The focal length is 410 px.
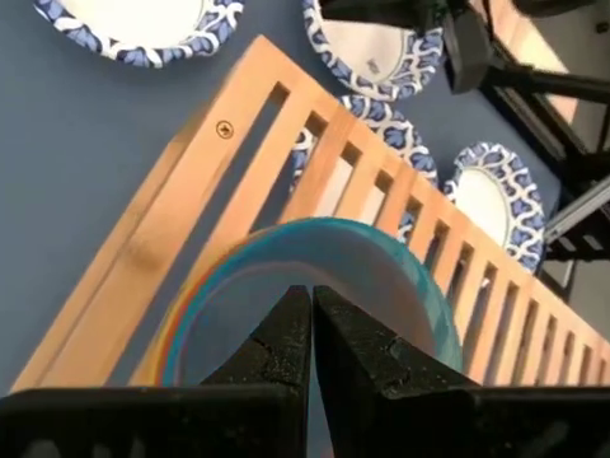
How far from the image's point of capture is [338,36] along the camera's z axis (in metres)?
0.45

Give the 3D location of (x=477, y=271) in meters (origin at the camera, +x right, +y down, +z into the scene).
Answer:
(0.118, 0.029, 0.291)

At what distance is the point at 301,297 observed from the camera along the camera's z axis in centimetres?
9.7

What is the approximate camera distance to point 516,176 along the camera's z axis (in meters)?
0.60

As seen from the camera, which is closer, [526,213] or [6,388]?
[6,388]

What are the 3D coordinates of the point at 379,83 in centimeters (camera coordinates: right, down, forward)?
(8.2, -16.2, 46.8)

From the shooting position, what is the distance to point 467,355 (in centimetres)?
28.4

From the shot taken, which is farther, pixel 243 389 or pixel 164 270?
pixel 164 270

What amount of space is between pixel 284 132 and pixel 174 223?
0.07 metres

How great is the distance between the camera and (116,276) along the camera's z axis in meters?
0.16

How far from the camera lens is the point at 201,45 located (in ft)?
1.11

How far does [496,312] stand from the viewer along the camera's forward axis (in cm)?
30.1

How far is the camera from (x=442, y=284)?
27.1 cm

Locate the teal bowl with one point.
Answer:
(372, 275)

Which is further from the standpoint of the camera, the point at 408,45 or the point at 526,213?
the point at 526,213

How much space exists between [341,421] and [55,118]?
13.26 inches

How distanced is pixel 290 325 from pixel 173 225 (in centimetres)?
11.3

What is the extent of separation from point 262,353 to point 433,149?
0.53 m
